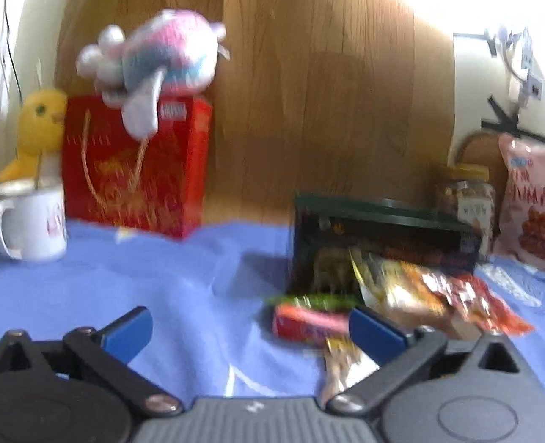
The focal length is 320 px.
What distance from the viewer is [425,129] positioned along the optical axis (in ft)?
1.583

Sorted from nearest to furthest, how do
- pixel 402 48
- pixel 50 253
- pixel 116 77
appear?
pixel 50 253, pixel 116 77, pixel 402 48

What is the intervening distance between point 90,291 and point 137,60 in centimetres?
28.3

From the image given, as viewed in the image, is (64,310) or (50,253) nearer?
(64,310)

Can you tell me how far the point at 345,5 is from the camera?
0.424 m

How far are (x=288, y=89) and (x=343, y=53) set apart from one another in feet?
0.363

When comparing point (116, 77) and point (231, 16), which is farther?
point (231, 16)

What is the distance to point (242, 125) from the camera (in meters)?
0.495

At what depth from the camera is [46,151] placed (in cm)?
36.9

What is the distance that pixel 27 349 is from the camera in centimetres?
6.4

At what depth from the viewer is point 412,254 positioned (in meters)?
0.285

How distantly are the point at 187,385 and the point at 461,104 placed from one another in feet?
1.954

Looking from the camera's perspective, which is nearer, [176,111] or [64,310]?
[64,310]

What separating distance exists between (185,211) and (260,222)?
15.6cm

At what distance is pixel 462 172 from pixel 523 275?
0.624 ft

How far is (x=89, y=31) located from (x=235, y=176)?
1.319ft

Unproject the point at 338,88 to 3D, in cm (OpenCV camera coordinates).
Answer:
(10.8, -21.4, 47.0)

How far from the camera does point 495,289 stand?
0.336 meters

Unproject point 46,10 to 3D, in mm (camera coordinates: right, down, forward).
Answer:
(-459, -452, 416)

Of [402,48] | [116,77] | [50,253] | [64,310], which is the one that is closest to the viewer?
[64,310]

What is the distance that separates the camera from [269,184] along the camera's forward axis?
521 millimetres

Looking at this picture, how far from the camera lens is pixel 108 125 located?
370 millimetres

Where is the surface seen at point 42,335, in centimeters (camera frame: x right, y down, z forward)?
(-17.5, 8.6, 18.1)
